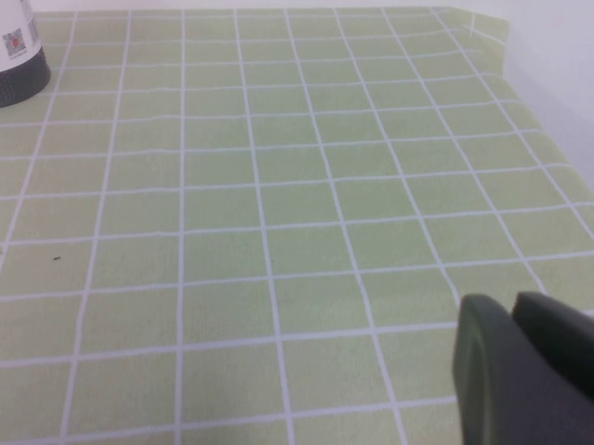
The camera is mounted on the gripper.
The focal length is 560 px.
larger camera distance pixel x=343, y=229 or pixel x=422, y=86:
pixel x=422, y=86
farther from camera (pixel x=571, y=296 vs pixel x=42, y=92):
pixel x=42, y=92
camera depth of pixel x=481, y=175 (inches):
15.4
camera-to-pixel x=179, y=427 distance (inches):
10.0
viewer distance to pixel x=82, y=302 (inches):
11.8
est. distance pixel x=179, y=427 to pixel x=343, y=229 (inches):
6.1
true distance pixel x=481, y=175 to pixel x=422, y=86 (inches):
4.5
